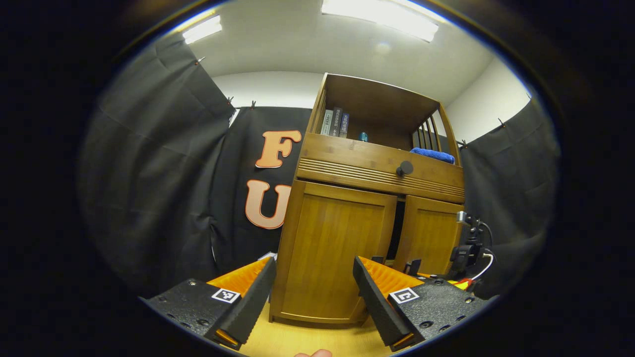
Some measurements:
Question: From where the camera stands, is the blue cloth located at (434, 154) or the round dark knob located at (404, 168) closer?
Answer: The round dark knob.

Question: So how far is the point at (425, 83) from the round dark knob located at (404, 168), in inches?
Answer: Roughly 101.5 inches.

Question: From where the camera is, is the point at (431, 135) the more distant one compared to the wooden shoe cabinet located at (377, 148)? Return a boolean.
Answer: True

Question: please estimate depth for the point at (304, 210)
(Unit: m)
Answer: Roughly 0.384 metres.

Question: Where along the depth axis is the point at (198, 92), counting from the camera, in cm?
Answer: Roughly 65.8 centimetres.

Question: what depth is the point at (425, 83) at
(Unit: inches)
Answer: Roughly 62.2 inches.

